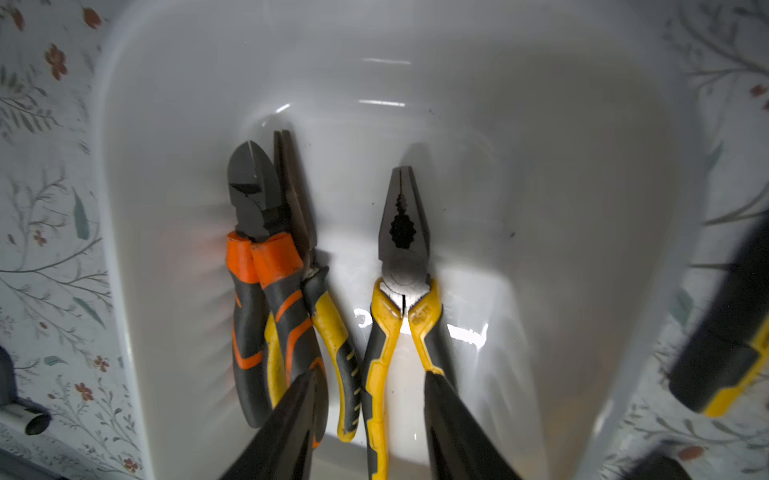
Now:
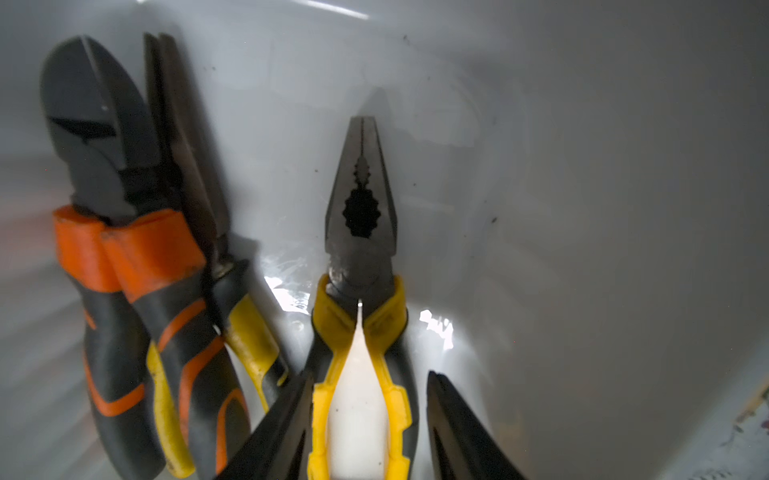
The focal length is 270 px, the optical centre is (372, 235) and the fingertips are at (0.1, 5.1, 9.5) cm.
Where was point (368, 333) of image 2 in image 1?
[411, 321]
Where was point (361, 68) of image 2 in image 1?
[402, 136]
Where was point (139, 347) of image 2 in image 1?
[261, 324]
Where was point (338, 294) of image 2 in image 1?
[389, 290]
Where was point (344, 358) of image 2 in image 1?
[395, 341]
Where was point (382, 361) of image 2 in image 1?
[423, 345]
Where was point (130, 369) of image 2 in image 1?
[256, 338]
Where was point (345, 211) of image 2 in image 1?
[391, 230]
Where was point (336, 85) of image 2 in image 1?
[386, 148]
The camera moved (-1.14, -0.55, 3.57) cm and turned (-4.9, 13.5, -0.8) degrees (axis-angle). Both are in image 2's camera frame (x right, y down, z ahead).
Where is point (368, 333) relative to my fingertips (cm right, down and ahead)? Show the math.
In image 1: (411, 321)
Lens distortion: small
Corrected for the turn = (411, 321) rotated by (4.9, -13.5, 0.8) degrees = (346, 296)
Shift in y = 296 - 333 = -37 px
Pixels from centre = 296 - 235 = 61 px
Depth = (focal length · move down - pixels from centre · move ahead) / shift = (270 · (-0.55) - 61 · 3.57) / (-37) = (-148.5 - 217.77) / (-37) = -366.27 / (-37) = 9.9 cm
Right of the camera ≈ -0.2 cm
Down from the camera ≈ 3.4 cm
From the fingertips = (right, down, depth) - fingertips = (-0.2, 3.4, 9.9) - (0.1, 5.1, 9.5) = (-0.3, -1.7, 0.4) cm
Between the fingers? maybe
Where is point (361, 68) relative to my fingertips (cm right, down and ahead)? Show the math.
In image 1: (402, 136)
Lens distortion: small
Corrected for the turn = (402, 136) rotated by (4.9, -13.5, 0.8) degrees = (340, 109)
Shift in y = 109 - 68 = 41 px
Pixels from centre = 109 - 235 = -126 px
Depth = (focal length · move down - pixels from centre · move ahead) / shift = (270 · (-0.55) - (-126) · 3.57) / 41 = (-148.5 - (-449.82)) / 41 = 301.32 / 41 = 7.3 cm
Right of the camera ≈ -0.3 cm
Down from the camera ≈ -4.2 cm
From the fingertips = (right, down, depth) - fingertips = (-0.3, -4.2, 7.3) - (0.1, 5.1, 9.5) = (-0.4, -9.3, -2.2) cm
Between the fingers? no
